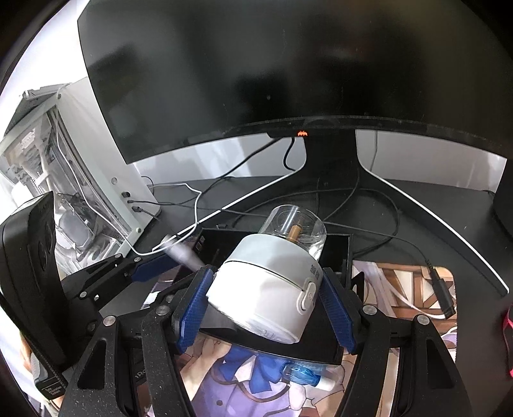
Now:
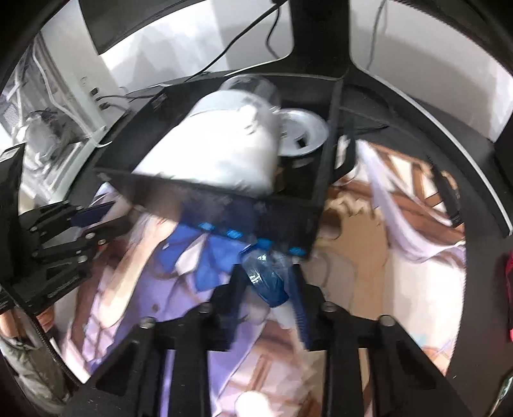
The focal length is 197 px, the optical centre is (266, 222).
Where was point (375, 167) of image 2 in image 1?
[382, 287]
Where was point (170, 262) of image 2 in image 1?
[229, 373]
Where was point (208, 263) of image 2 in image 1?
[260, 374]
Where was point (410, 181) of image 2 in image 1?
[411, 290]
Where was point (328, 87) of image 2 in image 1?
[343, 242]
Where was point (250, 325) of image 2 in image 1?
[292, 410]
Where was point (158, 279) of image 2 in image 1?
[221, 383]
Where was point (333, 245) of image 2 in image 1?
[347, 358]
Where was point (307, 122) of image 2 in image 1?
hidden
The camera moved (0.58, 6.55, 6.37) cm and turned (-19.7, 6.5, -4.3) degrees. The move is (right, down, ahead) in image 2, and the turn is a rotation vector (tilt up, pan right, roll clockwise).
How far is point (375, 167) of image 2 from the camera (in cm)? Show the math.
Same point in image 1: (382, 287)
Lens distortion: too large to triangulate
Depth by eye ≈ 16.1 cm
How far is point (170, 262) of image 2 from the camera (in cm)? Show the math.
Same point in image 1: (229, 373)
Lens distortion: too large to triangulate
Depth by eye ≈ 14.6 cm
